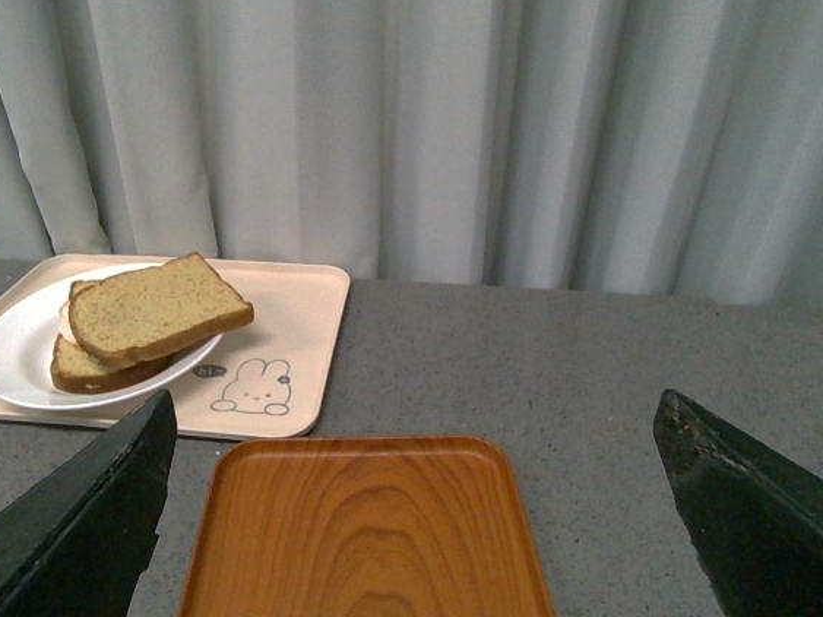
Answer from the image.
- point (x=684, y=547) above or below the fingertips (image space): below
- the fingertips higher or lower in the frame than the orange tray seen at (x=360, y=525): higher
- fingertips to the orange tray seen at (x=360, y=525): 0.342 meters
